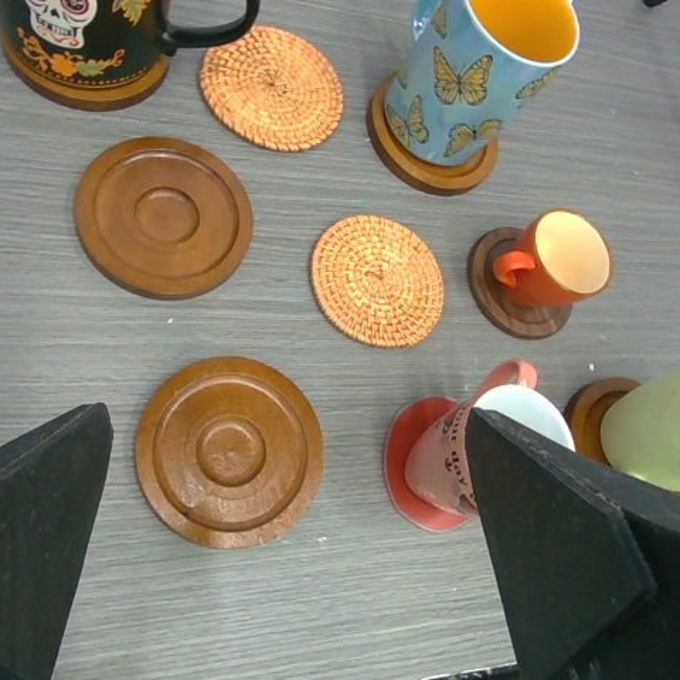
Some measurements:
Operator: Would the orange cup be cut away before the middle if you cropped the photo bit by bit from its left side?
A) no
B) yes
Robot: A) no
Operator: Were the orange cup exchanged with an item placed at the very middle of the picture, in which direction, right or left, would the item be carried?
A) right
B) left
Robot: A) right
